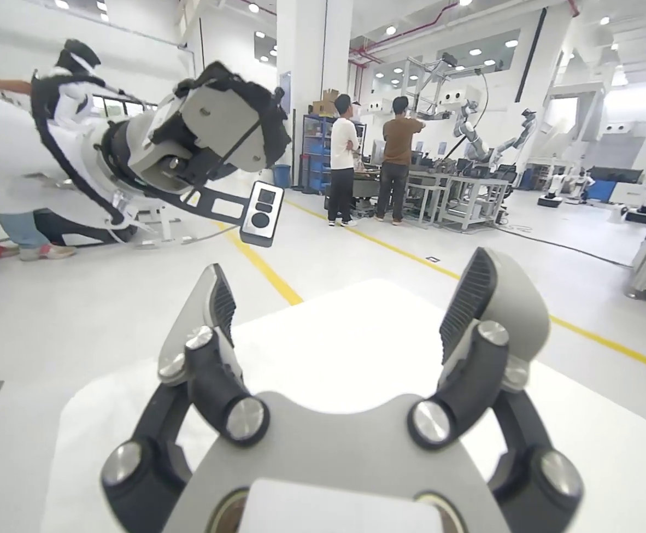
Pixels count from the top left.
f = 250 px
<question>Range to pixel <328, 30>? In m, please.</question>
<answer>It's about 4.03 m away.</answer>
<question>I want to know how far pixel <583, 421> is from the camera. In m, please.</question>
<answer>Pixel <583, 421> sits about 0.32 m away.</answer>
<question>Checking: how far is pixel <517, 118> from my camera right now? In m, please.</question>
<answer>The depth is 4.38 m.</answer>
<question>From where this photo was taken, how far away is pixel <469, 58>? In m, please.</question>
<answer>I'd say 4.82 m.</answer>
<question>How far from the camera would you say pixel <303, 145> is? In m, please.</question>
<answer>4.94 m or so.</answer>
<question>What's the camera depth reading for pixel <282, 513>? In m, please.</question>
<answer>That's 0.05 m.</answer>
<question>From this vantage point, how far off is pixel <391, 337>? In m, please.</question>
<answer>Roughly 0.46 m from the viewpoint.</answer>
